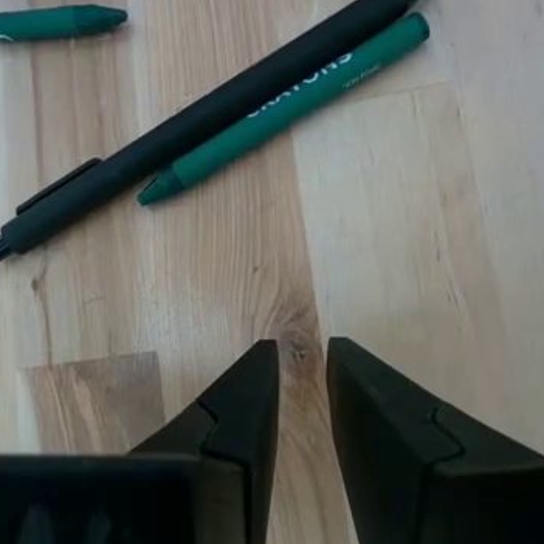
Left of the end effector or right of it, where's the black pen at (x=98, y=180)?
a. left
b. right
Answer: a. left
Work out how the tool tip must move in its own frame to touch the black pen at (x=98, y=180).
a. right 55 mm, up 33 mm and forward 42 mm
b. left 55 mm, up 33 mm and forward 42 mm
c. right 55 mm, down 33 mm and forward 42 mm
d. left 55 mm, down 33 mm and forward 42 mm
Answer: b. left 55 mm, up 33 mm and forward 42 mm
